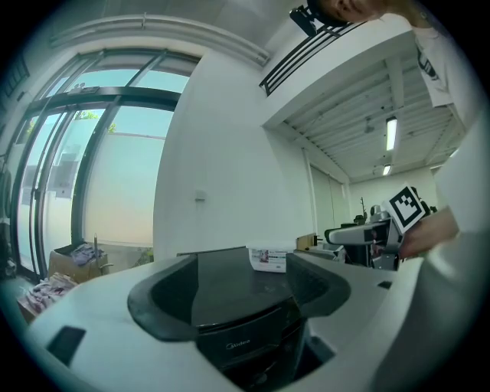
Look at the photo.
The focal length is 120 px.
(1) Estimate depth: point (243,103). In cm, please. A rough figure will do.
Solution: Approx. 144 centimeters.
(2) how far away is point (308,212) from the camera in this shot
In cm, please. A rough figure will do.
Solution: Approx. 186 centimeters.
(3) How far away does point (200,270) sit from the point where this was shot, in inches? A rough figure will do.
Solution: Approx. 14 inches.
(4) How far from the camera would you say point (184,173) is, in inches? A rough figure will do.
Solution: Approx. 36 inches.
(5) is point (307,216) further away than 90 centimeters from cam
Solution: Yep.
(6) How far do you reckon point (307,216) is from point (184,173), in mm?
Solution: Approx. 1918 millimeters.
